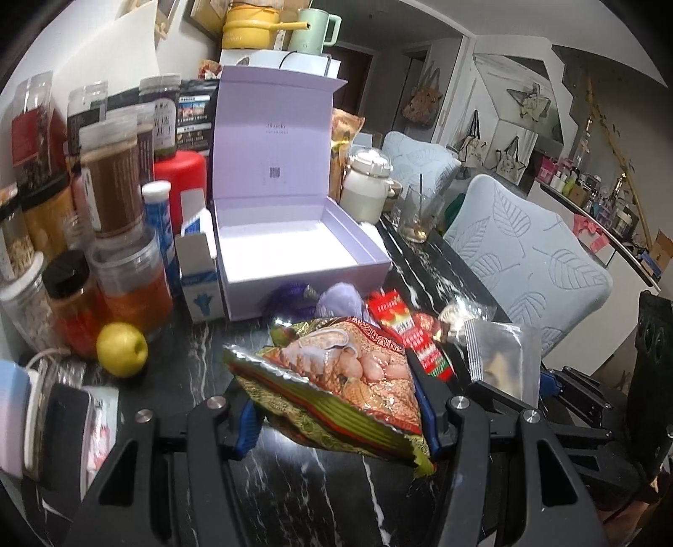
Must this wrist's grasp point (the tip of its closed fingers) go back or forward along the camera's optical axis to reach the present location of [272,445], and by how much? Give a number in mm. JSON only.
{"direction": "forward", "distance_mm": 61}

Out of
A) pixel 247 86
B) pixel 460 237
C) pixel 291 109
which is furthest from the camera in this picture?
pixel 460 237

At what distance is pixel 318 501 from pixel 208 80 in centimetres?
57.9

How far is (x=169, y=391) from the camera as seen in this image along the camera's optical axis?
199mm

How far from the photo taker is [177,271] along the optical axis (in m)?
0.277

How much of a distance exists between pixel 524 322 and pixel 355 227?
40.0 centimetres

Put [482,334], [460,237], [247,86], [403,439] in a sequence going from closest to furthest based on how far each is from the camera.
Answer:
1. [403,439]
2. [482,334]
3. [247,86]
4. [460,237]

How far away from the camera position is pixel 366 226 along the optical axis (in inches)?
19.88

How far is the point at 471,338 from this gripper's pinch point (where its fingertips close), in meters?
0.101

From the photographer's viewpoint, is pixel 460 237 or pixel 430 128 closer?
pixel 460 237

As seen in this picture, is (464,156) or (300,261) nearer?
(300,261)

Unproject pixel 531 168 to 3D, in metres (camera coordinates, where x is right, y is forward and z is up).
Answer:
(2.095, 1.954, 1.236)

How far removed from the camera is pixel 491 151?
187.8 centimetres

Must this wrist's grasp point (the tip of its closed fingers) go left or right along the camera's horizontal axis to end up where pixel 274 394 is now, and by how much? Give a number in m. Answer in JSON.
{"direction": "left", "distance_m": 0.020}

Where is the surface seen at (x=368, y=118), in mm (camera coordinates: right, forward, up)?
(479, 3170, 2406)

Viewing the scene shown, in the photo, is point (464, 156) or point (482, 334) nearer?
point (482, 334)

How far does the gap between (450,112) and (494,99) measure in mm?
582

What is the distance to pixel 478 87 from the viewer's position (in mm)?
1439

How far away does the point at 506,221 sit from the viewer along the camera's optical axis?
50.9 centimetres

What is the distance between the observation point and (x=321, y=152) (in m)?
0.449

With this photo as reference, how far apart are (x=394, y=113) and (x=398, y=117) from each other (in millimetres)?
118

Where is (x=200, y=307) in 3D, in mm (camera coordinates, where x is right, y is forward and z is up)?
(-150, 260, -26)

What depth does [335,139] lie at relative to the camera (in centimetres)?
46.7

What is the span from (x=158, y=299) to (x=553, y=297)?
64.3 cm

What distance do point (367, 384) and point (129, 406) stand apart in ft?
0.799

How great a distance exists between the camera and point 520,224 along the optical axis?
48.5 cm

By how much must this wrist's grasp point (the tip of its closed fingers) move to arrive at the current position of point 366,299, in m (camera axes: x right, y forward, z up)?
(0.046, 0.238, 0.013)
